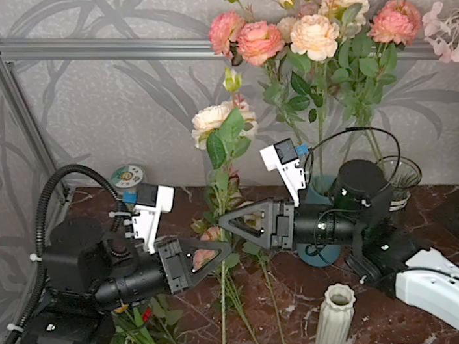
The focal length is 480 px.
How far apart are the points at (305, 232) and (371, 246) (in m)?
0.089
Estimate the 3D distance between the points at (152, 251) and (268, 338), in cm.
44.1
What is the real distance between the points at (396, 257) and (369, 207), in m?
0.074
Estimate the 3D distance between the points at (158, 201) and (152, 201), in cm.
0.7
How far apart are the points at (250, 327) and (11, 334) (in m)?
0.510
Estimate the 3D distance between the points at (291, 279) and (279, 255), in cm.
7.6
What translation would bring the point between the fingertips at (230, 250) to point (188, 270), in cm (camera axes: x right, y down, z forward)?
-5.2, 2.4, -3.3
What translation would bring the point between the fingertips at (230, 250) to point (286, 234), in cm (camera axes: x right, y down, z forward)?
7.5, -2.2, -2.8
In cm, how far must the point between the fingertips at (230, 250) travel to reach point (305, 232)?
10.4
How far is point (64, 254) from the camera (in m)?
0.503
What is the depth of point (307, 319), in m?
0.993
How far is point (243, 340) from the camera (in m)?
0.962
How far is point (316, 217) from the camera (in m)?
0.641
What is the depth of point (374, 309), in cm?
101.0
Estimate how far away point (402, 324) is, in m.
0.988
